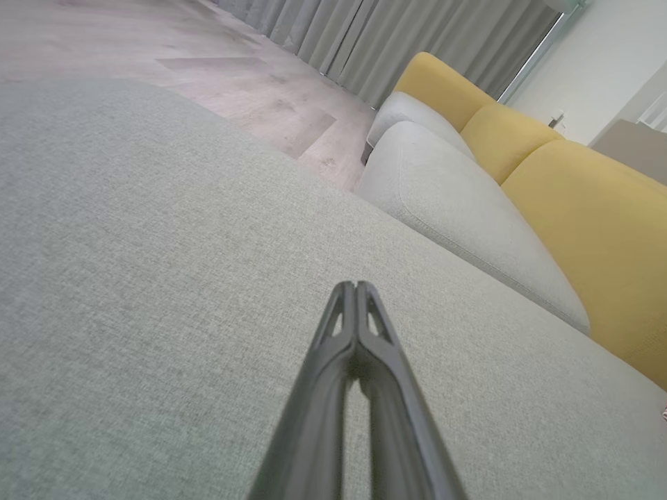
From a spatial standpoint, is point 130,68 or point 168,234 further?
point 130,68

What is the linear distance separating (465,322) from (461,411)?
10.1 centimetres

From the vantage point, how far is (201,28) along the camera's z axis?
2276 millimetres

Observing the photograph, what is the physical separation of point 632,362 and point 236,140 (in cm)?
87.2

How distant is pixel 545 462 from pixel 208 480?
0.748 ft

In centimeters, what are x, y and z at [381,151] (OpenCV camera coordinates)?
(17.2, -35.6, 122.8)

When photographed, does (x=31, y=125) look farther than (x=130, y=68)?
No

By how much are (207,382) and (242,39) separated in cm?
305.8

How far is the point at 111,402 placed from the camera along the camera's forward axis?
0.458 ft

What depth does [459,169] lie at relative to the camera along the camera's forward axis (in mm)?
1041

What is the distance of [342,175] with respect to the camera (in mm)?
1558

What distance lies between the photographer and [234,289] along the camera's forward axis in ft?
0.691

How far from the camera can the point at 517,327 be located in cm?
35.5

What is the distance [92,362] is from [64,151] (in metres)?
0.169

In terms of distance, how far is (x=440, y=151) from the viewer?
1.118 metres

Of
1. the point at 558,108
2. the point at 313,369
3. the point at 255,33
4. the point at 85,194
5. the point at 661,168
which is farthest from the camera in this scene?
the point at 255,33

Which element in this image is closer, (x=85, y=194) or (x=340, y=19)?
(x=85, y=194)

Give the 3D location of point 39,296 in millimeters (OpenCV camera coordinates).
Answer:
(-134, 22, 157)

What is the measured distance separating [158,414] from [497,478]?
197 mm

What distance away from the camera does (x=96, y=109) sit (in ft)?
0.993

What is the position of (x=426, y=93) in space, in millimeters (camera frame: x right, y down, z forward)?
(706, -1194, 2583)

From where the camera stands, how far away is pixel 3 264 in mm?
160

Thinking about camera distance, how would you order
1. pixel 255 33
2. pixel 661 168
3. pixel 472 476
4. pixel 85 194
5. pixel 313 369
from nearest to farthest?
pixel 313 369
pixel 472 476
pixel 85 194
pixel 661 168
pixel 255 33
